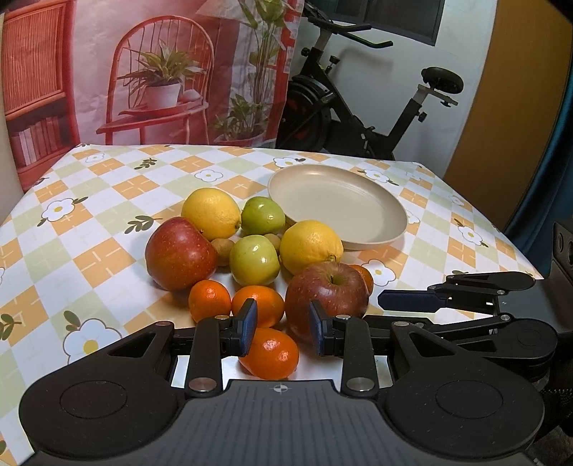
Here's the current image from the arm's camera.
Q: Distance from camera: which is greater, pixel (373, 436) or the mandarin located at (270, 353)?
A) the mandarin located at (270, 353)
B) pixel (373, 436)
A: A)
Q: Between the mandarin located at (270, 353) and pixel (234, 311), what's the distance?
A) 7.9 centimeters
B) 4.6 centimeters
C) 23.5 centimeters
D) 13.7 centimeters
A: B)
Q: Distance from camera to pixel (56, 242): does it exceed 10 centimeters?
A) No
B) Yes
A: B)
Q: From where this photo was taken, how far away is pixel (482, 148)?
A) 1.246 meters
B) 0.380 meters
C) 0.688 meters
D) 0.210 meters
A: C)
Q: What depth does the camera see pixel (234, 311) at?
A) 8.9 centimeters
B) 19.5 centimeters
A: B)
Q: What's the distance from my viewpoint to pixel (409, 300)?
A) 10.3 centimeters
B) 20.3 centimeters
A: B)
